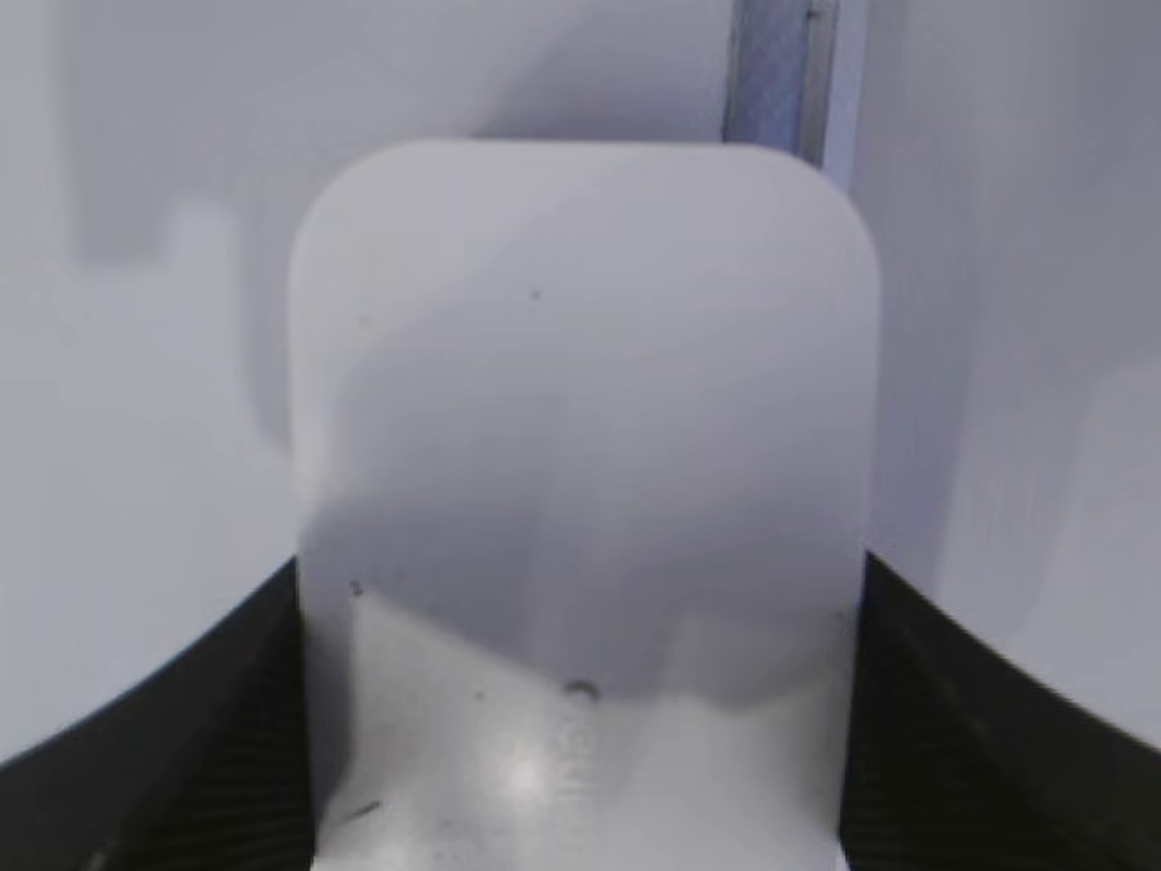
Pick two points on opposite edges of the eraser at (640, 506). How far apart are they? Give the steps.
True span ≈ 6.2 cm
Opposite edges: (302, 506), (868, 506)
Apparent span = 868 − 302 = 566 px
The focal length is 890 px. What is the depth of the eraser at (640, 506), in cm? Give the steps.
Depth = focal length × true span / apparent span = 890 × 6.2 / 566 = 9.7 cm
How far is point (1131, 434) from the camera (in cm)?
15.2
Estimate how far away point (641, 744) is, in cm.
10.3
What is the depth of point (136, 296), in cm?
12.3
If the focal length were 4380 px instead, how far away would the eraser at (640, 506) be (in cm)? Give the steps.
Depth = focal length × true span / apparent span = 4380 × 6.2 / 566 = 48.0 cm
